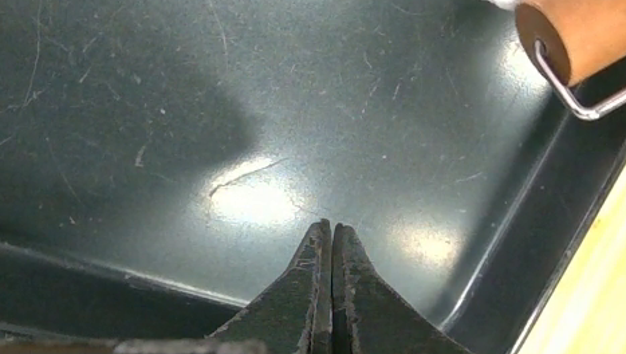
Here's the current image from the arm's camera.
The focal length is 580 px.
depth at the point at [193, 228]: 7.0 inches
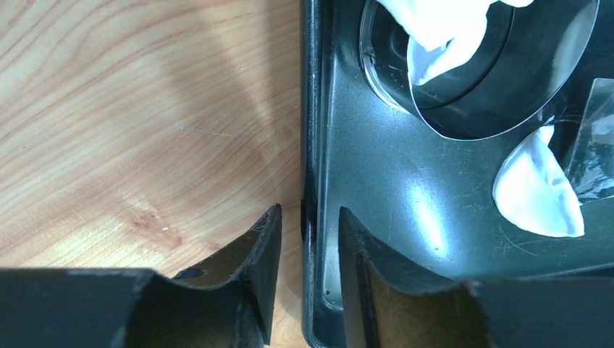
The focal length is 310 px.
depth at the point at [447, 128]: 5.3 inches
